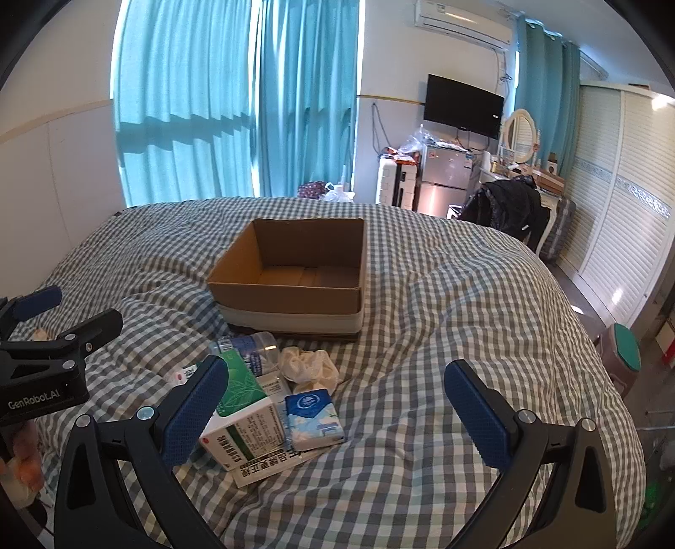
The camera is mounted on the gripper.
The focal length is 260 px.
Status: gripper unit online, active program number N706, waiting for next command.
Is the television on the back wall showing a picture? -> No, its screen is dark.
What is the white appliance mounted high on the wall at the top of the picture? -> An air conditioner
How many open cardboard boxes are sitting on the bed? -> One
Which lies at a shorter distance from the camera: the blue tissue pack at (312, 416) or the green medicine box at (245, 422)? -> Looks like the green medicine box.
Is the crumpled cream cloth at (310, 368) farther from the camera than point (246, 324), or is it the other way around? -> Point (246, 324) is further.
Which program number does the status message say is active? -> N706
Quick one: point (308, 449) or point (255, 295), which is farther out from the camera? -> Point (255, 295), by depth.
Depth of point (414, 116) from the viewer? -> I'd estimate 183.1 centimetres.
